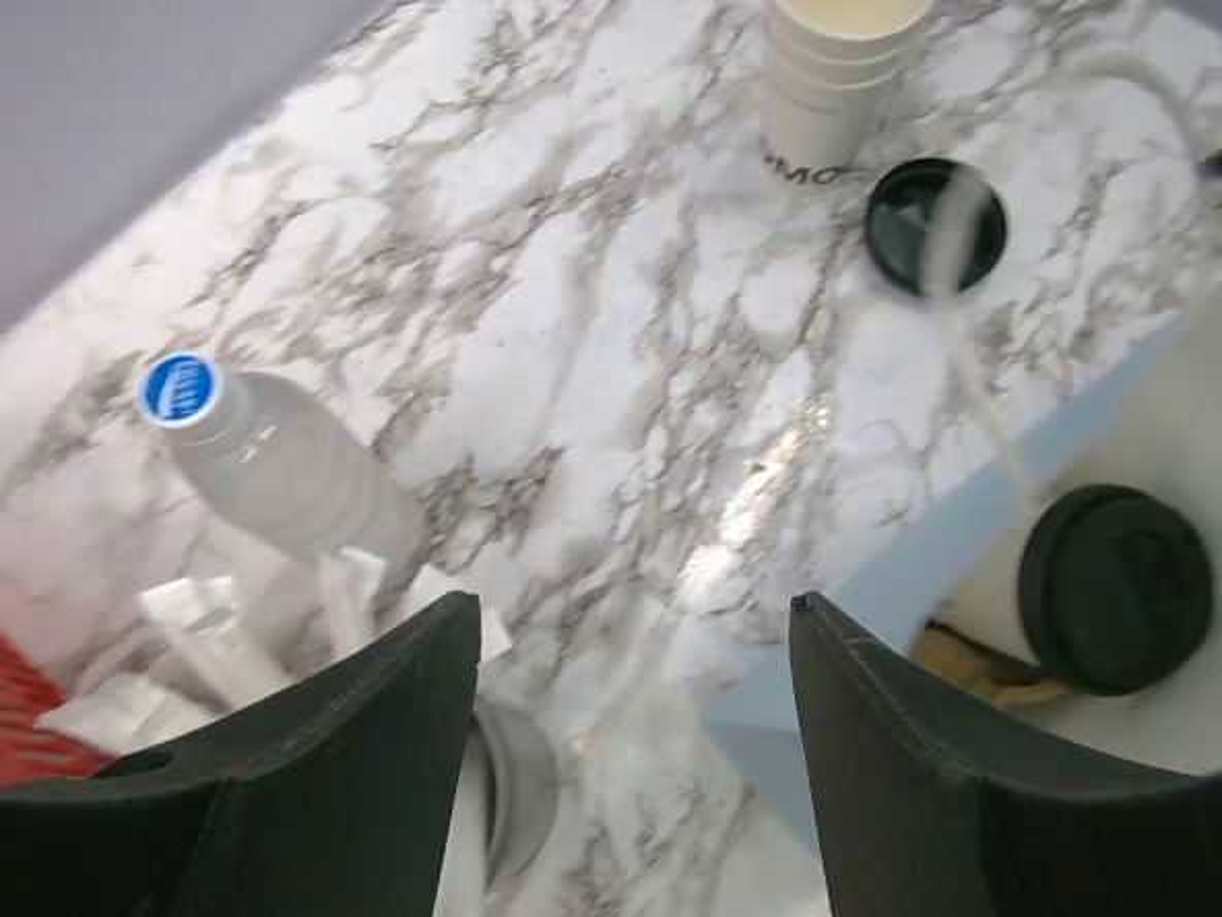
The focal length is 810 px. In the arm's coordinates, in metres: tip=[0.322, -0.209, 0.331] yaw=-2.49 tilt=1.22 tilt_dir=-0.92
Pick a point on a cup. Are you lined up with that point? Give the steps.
Cup: pixel (818, 122)
Spot straight below the gripper: (658, 730)
Error right in the picture ≈ 0.094 m
Error up in the picture ≈ 0.338 m
Picture right, in the arm's axes = (cos(yaw), sin(yaw)) = (cos(-2.49), sin(-2.49)) = (-0.795, -0.606)
Picture up, in the arm's axes = (-sin(yaw), cos(yaw)) = (0.606, -0.795)
Move = error right * picture right + error up * picture up = 0.094 * (-0.795, -0.606) + 0.338 * (0.606, -0.795) = (0.130, -0.326) m
New position = tip + move = (0.322, -0.209) + (0.130, -0.326) = (0.452, -0.535) m
Length of the move = sqrt(0.130^2 + (-0.326)^2) = 0.351 m
Lined up (within 0.02 m)? 0.351 >= 0.02, so no
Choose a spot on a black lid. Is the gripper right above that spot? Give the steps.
Black lid: pixel (1117, 566)
Spot straight below the gripper: (658, 730)
Error right in the picture ≈ 0.192 m
Error up in the picture ≈ 0.055 m
Picture right, in the arm's axes = (cos(yaw), sin(yaw)) = (cos(-2.49), sin(-2.49)) = (-0.795, -0.606)
Picture up, in the arm's axes = (-sin(yaw), cos(yaw)) = (0.606, -0.795)
Move = error right * picture right + error up * picture up = 0.192 * (-0.795, -0.606) + 0.055 * (0.606, -0.795) = (-0.119, -0.160) m
New position = tip + move = (0.322, -0.209) + (-0.119, -0.160) = (0.203, -0.369) m
Length of the move = sqrt((-0.119)^2 + (-0.160)^2) = 0.199 m
Lined up (within 0.02 m)? 0.199 >= 0.02, so no
